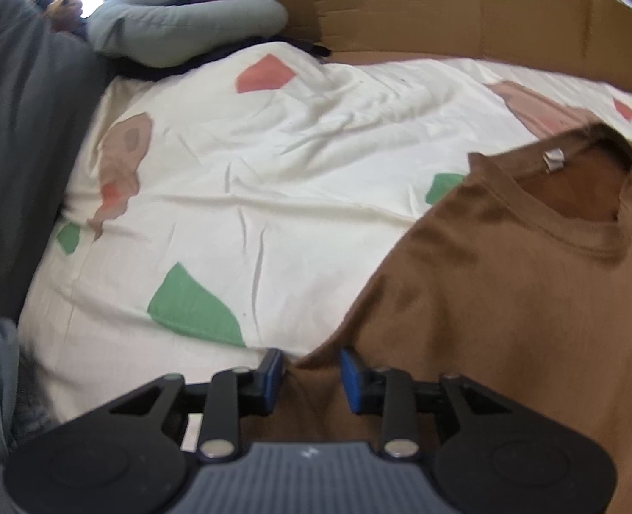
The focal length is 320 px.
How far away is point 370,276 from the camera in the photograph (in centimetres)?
17.5

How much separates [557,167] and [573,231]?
3.12 inches

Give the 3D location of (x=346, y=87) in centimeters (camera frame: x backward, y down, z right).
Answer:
(-32.5, -19.4, 3.6)

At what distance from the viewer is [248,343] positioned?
0.536 feet

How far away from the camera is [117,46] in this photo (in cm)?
27.3

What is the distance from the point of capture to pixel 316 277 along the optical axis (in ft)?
0.61

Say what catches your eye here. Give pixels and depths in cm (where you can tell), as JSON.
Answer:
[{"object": "cardboard", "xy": [482, 21]}, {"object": "patterned bedsheet", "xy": [250, 187], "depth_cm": 23.9}, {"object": "brown T-shirt", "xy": [503, 289], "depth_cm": 15.8}]

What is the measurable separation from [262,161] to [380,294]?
0.504 feet

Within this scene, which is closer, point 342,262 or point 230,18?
point 342,262

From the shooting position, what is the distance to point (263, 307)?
17.7cm

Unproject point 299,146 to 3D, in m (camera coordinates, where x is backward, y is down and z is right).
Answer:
(-0.258, -0.093, -0.014)

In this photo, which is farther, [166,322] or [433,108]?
[433,108]

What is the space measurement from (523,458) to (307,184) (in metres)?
0.22

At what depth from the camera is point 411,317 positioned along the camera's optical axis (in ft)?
0.50

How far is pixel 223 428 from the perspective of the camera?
63mm

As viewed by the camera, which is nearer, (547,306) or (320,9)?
(547,306)

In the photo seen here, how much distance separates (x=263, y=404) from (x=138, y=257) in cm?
18.0

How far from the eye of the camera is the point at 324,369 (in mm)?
146
